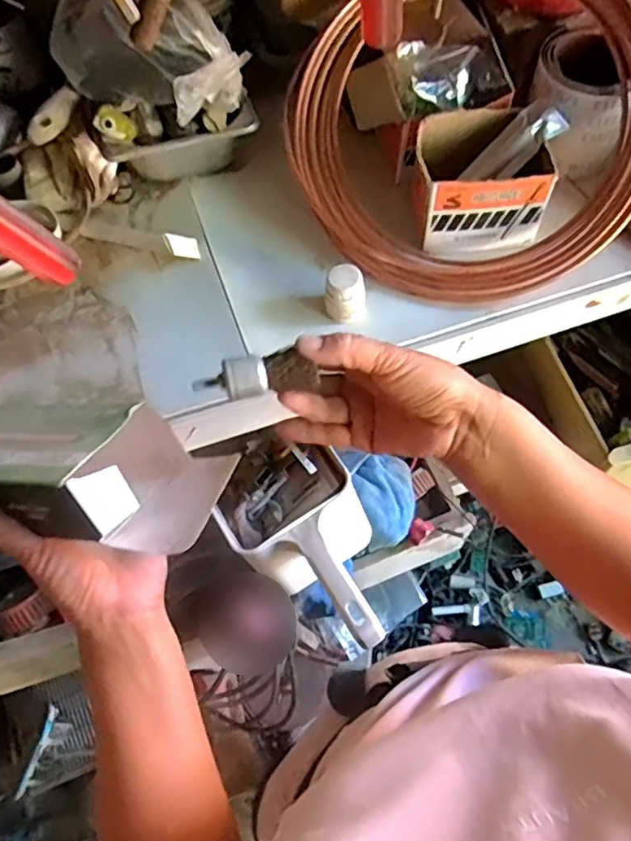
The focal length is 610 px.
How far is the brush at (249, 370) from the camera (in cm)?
37.7
